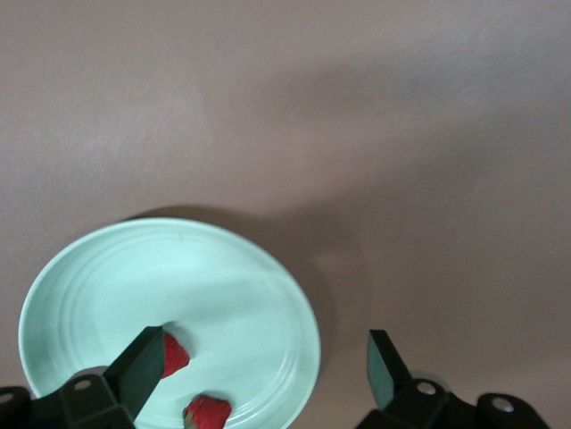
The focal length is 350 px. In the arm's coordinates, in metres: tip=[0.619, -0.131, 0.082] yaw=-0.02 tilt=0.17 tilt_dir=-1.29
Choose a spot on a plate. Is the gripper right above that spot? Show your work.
Plate: pixel (169, 286)
Spot straight below the gripper: (267, 283)
Gap right in the picture: about -0.068 m
Gap up in the picture: about -0.002 m
Picture right, in the arm's axes = (cos(yaw), sin(yaw)) = (cos(-0.02), sin(-0.02)) = (1.000, -0.020)
Picture up, in the arm's axes = (-sin(yaw), cos(yaw)) = (0.020, 1.000)
Move = gap right * picture right + gap up * picture up = -0.068 * (1.000, -0.020) + (-0.002) * (0.020, 1.000) = (-0.068, -0.001) m
New position = tip + move = (0.619, -0.131) + (-0.068, -0.001) = (0.551, -0.132) m
Length of the move = sqrt((-0.068)^2 + (-0.001)^2) = 0.068 m
Lined up (within 0.02 m)? 0.068 >= 0.02, so no
